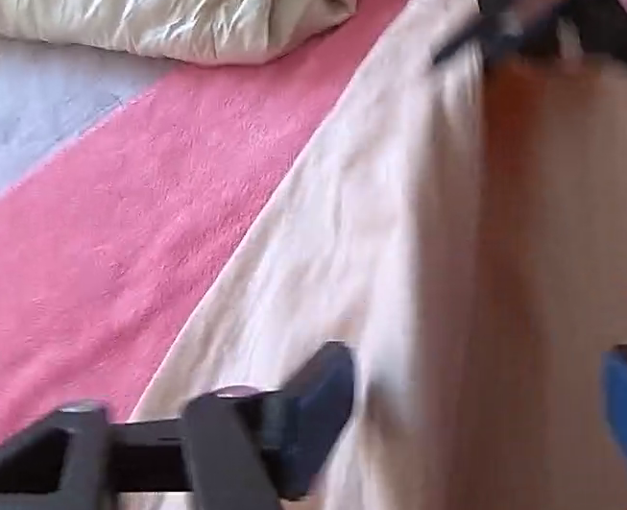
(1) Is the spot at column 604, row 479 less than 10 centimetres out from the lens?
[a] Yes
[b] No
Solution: b
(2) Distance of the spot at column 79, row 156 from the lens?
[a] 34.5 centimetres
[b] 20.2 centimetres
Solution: a
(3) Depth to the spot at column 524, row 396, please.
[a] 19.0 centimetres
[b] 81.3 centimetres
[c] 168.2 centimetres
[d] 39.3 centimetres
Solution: a
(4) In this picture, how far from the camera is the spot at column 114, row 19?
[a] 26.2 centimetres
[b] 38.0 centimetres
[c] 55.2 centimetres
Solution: b
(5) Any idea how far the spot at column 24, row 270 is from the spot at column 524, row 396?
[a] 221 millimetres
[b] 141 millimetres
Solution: a
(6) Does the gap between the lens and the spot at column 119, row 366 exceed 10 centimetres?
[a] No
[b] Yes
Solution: b
